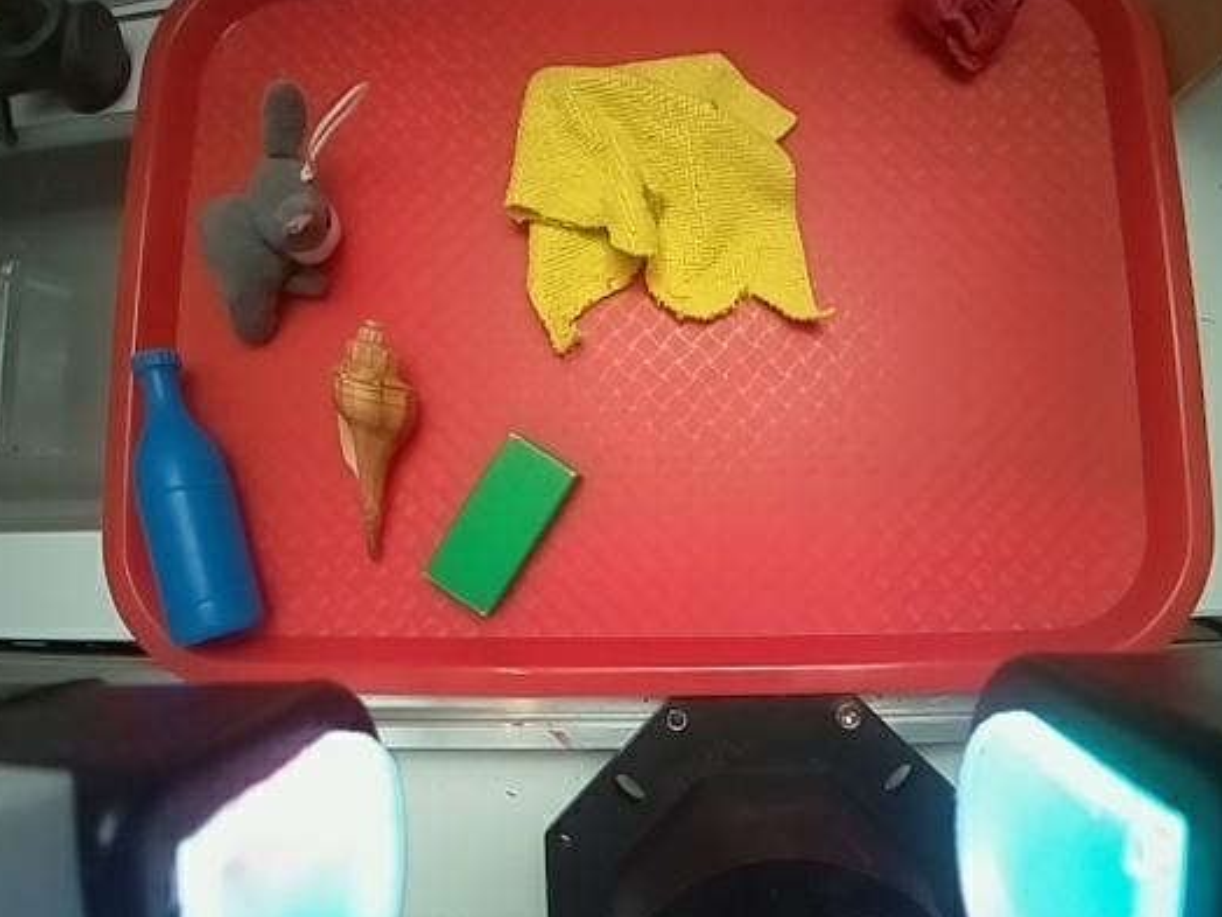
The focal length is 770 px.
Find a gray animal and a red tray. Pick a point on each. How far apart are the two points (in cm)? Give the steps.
Gray animal: at (267, 236), depth ≈ 27.7 cm
Red tray: at (996, 488), depth ≈ 29.3 cm
Difference across the image ≈ 28.9 cm
Depth difference = 29.3 - 27.7 = 1.6 cm
Distance = sqrt(difference across the image^2 + depth difference^2) = sqrt(28.9^2 + 1.6^2) = 28.9 cm
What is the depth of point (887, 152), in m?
0.30
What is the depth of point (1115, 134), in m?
0.30
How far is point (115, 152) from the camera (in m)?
0.32
